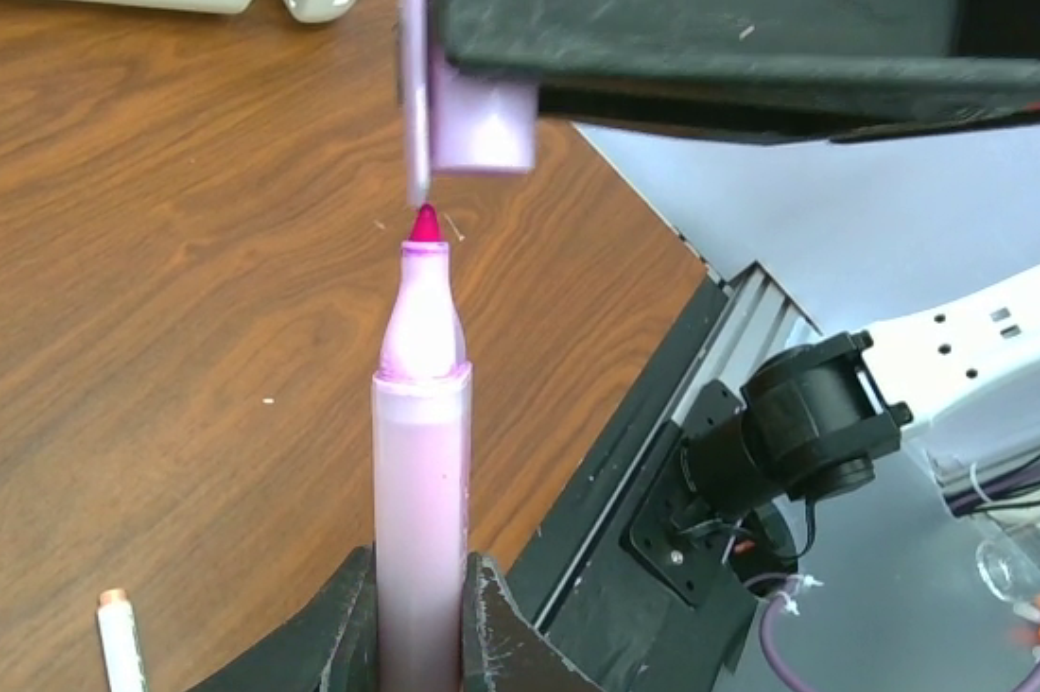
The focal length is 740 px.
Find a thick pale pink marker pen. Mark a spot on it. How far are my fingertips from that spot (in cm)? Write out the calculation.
Where the fingertips would meet: at (423, 566), depth ≈ 14.8 cm
Thick pale pink marker pen: at (424, 377), depth ≈ 10.7 cm
Ahead = object depth − fingertip depth = 10.7 − 14.8 = -4.1 cm
Right of the fingertips ≈ 0.2 cm
Down from the fingertips ≈ -3.4 cm
Total distance = √(ahead² + right² + down²) = √((-4.1)² + 0.2² + (-3.4)²) = 5.3 cm
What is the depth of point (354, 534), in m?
0.383
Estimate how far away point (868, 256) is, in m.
0.666
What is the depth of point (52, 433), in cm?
32.7
